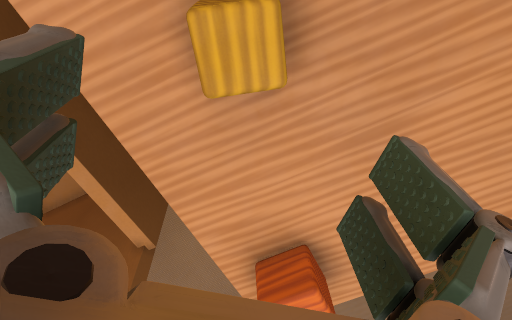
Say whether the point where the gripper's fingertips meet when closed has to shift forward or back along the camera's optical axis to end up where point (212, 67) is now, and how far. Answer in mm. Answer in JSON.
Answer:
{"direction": "forward", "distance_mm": 165}

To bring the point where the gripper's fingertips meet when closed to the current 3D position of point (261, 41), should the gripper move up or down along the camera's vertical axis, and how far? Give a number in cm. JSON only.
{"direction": "up", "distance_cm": 9.7}

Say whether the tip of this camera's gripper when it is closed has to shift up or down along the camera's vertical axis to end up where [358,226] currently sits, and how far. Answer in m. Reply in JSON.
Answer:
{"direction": "down", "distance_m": 0.031}

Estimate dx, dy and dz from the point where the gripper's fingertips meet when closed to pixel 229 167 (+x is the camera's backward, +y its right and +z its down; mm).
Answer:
(-311, -26, 14)

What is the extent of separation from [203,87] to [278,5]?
9.5cm

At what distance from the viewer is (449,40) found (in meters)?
0.372

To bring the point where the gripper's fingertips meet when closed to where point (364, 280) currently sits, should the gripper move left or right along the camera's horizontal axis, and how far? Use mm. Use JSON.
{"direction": "right", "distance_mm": 49}

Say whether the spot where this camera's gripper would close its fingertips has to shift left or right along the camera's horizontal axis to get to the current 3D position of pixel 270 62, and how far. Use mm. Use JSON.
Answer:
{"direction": "right", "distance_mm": 21}

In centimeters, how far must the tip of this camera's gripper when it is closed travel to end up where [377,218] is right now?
6.2

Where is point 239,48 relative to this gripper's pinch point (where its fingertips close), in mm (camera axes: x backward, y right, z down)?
(-159, -6, -92)

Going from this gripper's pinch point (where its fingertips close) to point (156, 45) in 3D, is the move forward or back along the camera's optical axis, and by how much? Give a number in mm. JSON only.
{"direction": "forward", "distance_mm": 230}

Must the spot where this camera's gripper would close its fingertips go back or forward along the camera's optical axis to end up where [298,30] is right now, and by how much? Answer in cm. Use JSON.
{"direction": "forward", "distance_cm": 23.0}

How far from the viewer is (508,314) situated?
1.876 meters

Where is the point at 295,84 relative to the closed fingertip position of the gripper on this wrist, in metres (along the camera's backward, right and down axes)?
(-0.259, 0.054, -0.084)

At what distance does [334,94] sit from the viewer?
39.7cm

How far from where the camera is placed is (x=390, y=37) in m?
0.367

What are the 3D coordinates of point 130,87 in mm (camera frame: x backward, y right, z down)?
(-380, -143, -82)

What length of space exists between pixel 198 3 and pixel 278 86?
10.2cm

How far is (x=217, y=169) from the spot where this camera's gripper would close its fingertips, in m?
0.315

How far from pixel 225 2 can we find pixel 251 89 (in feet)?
0.247
